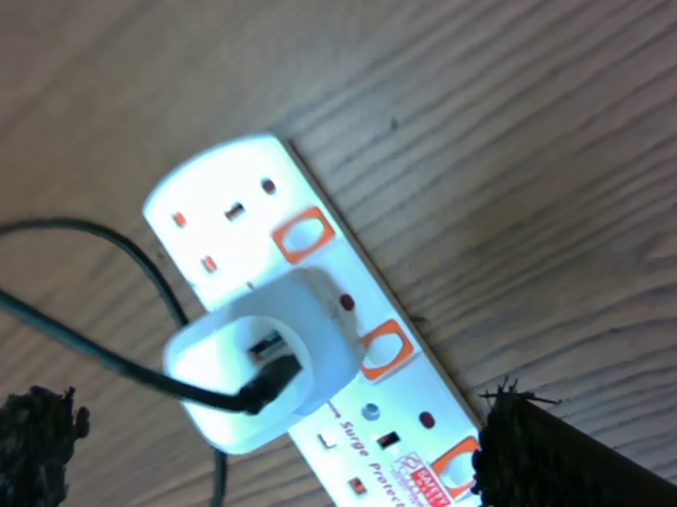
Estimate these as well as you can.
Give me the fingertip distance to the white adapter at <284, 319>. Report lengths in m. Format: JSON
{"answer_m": 0.062}
